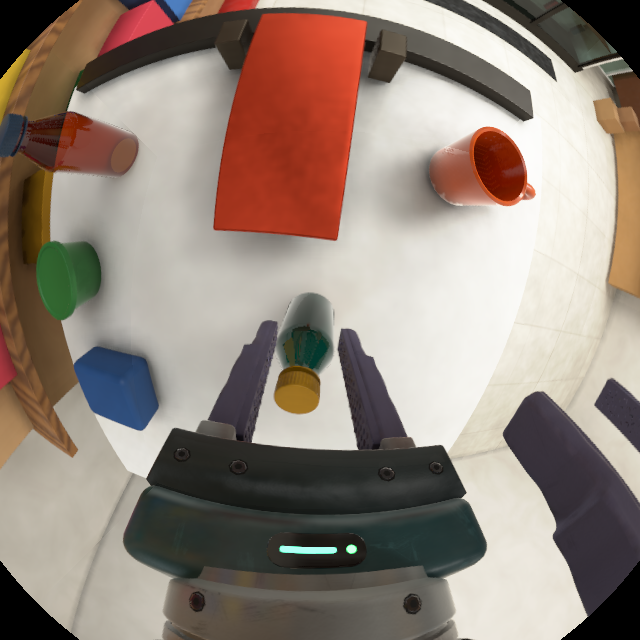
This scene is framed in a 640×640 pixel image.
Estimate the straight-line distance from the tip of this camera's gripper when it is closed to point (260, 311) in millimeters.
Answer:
88

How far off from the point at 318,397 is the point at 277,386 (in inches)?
0.99

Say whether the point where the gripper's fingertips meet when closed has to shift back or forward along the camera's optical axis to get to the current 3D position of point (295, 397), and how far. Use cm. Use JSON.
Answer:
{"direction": "back", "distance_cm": 3.1}

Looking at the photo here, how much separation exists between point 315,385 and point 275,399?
1.02 inches

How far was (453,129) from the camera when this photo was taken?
168 mm

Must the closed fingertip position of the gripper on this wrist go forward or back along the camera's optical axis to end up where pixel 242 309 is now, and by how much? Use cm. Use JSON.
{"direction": "forward", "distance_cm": 6.8}

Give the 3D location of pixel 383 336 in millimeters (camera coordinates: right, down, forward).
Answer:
(68, 18, 252)

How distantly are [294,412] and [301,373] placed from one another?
27 millimetres

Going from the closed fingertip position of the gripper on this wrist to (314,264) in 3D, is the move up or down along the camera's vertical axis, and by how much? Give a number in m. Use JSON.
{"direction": "up", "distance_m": 0.063}

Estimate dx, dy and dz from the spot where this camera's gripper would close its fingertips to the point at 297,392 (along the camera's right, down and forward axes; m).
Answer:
(-0.005, 0.031, -0.033)

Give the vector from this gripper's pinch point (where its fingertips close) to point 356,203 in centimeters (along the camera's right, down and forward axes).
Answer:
(4.1, -11.7, 3.3)

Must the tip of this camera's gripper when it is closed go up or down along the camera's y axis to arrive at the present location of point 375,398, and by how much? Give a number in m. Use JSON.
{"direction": "down", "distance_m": 0.022}

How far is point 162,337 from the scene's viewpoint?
0.244 m

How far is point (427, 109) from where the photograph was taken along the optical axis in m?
0.161

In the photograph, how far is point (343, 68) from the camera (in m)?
0.107

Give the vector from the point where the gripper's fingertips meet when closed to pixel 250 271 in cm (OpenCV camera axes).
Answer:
(-5.8, -5.7, 5.4)

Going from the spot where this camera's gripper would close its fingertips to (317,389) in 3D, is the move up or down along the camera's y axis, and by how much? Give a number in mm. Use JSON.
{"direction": "down", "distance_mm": 30}

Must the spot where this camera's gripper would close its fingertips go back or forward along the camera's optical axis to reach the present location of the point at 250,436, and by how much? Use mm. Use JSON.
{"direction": "back", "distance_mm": 88}

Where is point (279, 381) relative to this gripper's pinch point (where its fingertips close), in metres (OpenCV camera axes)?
(-0.016, 0.026, -0.027)

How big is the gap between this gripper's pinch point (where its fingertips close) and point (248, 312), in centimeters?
9.6
